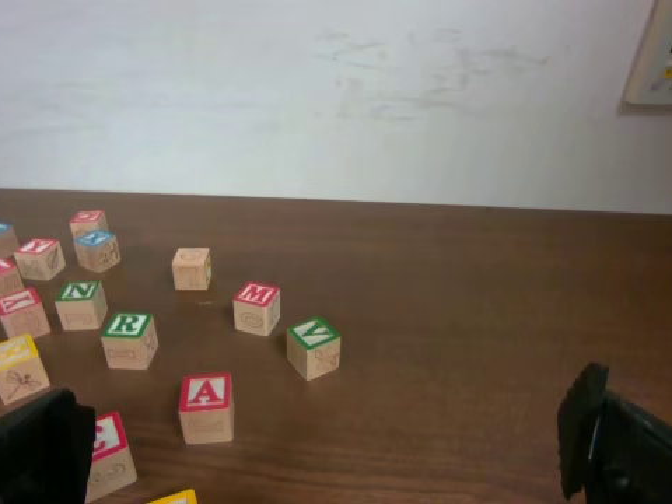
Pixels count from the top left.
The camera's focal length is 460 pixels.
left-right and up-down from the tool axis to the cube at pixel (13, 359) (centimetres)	19.9 to the left / 12.4 down
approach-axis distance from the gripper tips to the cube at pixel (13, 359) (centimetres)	17.6
